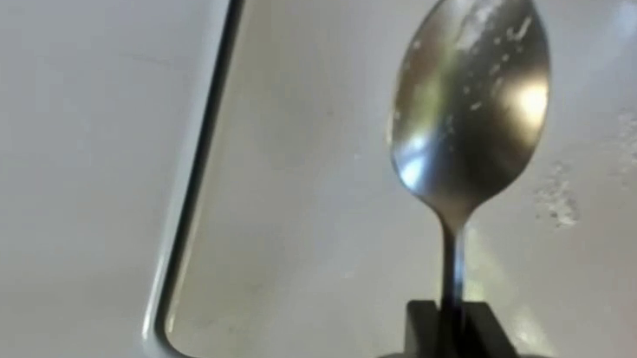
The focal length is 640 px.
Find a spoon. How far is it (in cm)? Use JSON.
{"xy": [471, 99], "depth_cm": 14.3}
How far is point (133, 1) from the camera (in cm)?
14.5
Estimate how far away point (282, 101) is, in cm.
16.8
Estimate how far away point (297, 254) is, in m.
0.199
